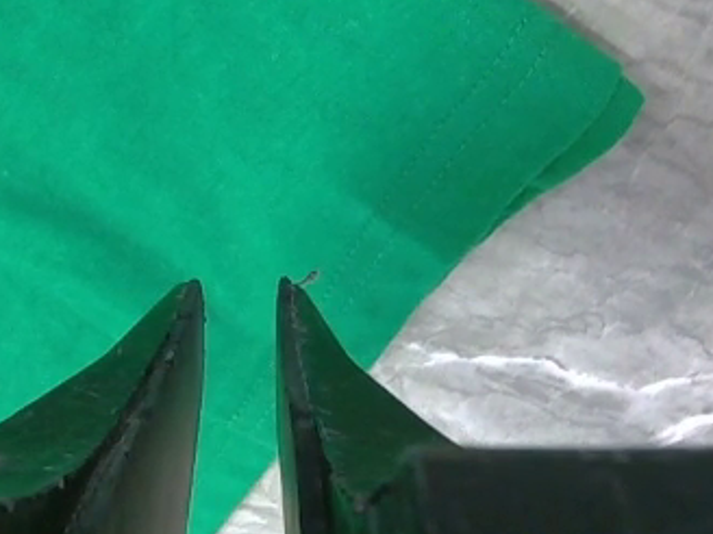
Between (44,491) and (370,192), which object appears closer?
(44,491)

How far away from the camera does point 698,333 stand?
0.211 m

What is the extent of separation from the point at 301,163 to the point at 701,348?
0.346ft

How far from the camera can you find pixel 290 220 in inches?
7.81

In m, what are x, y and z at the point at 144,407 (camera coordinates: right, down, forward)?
(-0.023, 0.015, 0.092)

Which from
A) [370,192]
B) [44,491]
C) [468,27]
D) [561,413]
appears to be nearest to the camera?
[44,491]

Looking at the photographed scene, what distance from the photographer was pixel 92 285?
0.701ft

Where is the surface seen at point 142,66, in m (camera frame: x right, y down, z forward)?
(-0.046, -0.043, 0.177)

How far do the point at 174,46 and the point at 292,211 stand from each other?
0.153ft

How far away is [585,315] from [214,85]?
10.3 centimetres

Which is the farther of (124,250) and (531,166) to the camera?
(124,250)

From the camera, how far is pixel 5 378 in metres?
0.235

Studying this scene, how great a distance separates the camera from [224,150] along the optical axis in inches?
7.42

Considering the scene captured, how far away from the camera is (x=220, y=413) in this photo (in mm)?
237

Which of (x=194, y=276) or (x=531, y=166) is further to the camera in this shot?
(x=194, y=276)

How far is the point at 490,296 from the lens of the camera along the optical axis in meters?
0.208

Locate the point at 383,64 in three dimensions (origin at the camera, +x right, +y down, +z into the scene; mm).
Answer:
(5, -42, 175)

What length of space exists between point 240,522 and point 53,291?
9.6 centimetres

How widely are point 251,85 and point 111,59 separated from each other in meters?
0.031

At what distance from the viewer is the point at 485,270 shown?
204 millimetres

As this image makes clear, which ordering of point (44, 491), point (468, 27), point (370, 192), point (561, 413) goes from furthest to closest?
1. point (561, 413)
2. point (370, 192)
3. point (468, 27)
4. point (44, 491)

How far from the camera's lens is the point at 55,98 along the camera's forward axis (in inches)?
7.21

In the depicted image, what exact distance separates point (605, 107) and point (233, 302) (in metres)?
0.098
